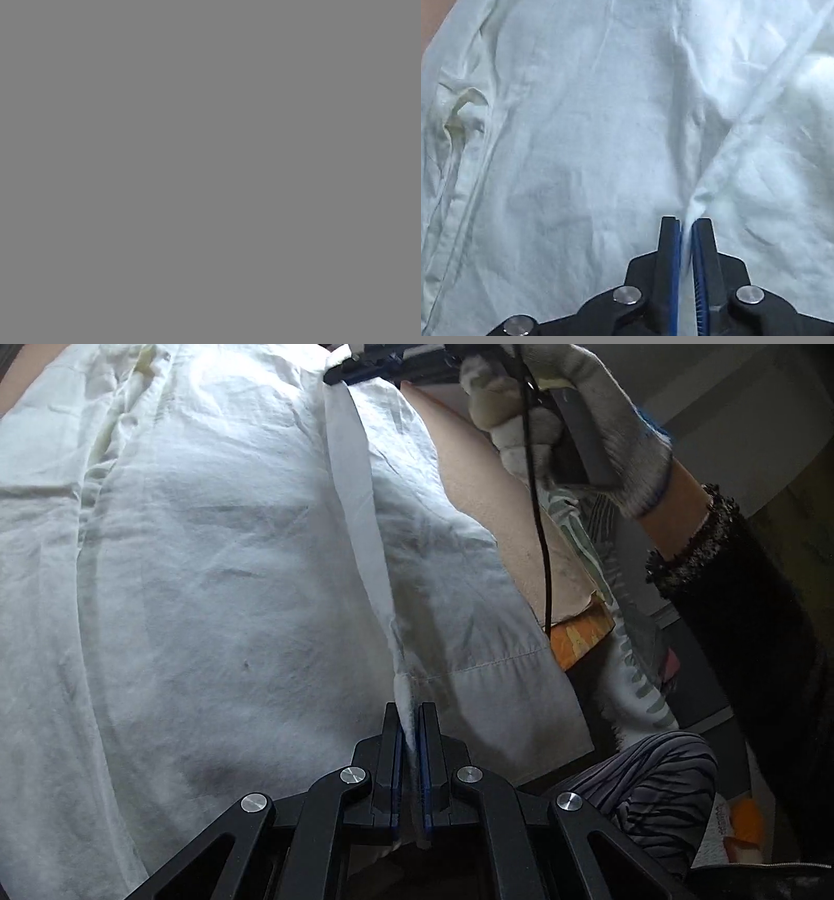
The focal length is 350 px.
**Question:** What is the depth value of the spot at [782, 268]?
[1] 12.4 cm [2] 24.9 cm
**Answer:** [1]

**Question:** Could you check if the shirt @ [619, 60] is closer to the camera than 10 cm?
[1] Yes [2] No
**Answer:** [2]

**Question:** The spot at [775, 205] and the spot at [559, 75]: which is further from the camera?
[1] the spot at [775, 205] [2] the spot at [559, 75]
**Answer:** [2]

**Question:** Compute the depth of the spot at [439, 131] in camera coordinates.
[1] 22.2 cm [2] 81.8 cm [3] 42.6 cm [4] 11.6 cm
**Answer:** [1]

